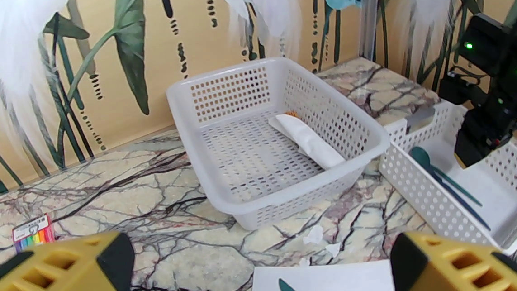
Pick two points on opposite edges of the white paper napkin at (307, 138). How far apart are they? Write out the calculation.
Actual size: about 3.9 cm
Edge pixels: (299, 148), (314, 131)
Size in the image = sqrt((314 - 299)^2 + (148 - 131)^2) = 23 px
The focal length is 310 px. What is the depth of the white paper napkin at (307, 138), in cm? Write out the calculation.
Distance from the camera = focal length * actual size / size in the image = 310 * 3.9 / 23 = 52.6 cm
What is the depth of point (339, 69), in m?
0.817
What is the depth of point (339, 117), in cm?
49.3
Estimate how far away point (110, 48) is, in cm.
51.3
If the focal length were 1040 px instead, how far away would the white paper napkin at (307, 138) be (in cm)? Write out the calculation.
Distance from the camera = focal length * actual size / size in the image = 1040 * 3.9 / 23 = 176.3 cm
